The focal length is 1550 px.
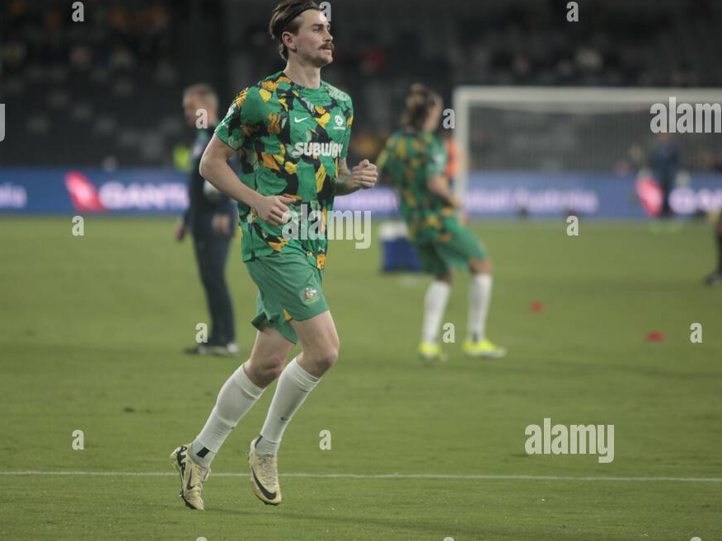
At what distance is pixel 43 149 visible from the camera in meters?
38.5

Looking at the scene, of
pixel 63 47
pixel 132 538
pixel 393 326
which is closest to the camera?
pixel 132 538

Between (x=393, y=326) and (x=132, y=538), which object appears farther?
(x=393, y=326)

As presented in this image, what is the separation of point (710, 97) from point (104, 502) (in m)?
31.5

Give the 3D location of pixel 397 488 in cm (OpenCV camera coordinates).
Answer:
(19, 115, 817)

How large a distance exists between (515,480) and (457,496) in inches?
24.6

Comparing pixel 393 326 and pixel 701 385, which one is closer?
pixel 701 385

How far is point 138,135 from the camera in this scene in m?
40.3

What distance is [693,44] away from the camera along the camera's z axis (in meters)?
44.3

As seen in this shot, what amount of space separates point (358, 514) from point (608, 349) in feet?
25.0

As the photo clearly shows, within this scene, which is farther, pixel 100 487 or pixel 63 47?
pixel 63 47

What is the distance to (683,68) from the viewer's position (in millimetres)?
42061

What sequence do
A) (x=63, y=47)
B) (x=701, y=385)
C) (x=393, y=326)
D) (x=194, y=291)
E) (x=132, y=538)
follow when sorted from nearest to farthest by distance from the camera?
(x=132, y=538)
(x=701, y=385)
(x=393, y=326)
(x=194, y=291)
(x=63, y=47)

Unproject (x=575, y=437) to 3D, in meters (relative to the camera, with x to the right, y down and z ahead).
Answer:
(1.35, 1.05, 9.79)

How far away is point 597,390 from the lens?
12.0 metres

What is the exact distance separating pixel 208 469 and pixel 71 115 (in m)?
33.6

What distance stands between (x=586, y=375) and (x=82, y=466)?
552 centimetres

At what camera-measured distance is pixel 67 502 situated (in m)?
7.61

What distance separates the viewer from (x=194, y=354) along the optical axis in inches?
542

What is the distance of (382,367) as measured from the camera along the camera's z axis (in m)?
13.2

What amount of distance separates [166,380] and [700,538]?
6010 mm

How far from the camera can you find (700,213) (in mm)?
36243

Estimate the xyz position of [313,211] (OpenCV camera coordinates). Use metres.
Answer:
(-0.23, -0.28, 7.42)
